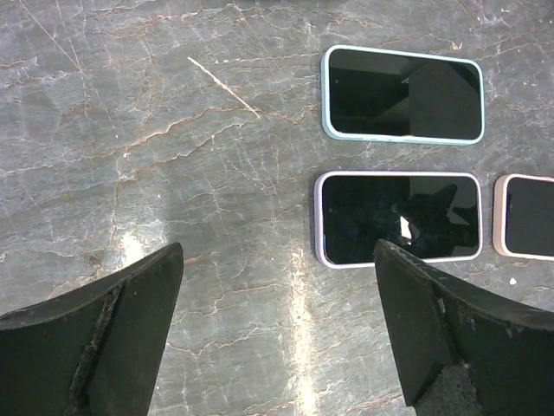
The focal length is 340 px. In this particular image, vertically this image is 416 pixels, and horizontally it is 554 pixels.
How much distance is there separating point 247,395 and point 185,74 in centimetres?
24.4

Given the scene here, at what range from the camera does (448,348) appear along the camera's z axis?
8.4cm

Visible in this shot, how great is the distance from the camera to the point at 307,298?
0.266m

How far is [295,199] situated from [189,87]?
11.7 centimetres

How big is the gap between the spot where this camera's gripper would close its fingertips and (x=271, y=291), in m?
0.119

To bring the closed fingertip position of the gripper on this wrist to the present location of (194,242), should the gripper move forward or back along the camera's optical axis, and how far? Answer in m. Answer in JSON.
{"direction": "forward", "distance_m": 0.099}

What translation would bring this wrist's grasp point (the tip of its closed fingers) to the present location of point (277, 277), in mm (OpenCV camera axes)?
(-2, 34, 112)

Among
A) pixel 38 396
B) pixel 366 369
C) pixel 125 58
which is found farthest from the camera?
pixel 366 369

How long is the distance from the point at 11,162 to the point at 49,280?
0.082 meters

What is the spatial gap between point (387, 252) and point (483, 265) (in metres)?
0.225

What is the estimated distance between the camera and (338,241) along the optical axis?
263 millimetres

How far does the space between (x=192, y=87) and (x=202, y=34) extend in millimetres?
44

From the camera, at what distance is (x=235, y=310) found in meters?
0.252

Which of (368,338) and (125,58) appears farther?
(368,338)

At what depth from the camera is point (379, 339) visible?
278 millimetres

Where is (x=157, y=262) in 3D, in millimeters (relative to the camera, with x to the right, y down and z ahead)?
(-44, 19, 120)

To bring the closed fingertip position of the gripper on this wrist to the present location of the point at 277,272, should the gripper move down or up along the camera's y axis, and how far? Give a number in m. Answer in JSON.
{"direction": "down", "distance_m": 0.030}

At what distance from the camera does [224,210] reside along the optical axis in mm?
255

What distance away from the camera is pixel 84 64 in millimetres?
237

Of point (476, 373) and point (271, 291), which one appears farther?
point (271, 291)

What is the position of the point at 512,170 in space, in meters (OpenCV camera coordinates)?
(0.221, -0.038, 0.322)

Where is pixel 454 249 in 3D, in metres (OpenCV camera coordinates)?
(0.147, 0.034, 0.288)

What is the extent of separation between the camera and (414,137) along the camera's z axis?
0.933 feet

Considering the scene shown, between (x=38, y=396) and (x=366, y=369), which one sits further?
(x=366, y=369)

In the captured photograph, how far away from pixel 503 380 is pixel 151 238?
0.732 feet

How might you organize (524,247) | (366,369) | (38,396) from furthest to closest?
(524,247), (366,369), (38,396)

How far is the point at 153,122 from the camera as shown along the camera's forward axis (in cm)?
24.6
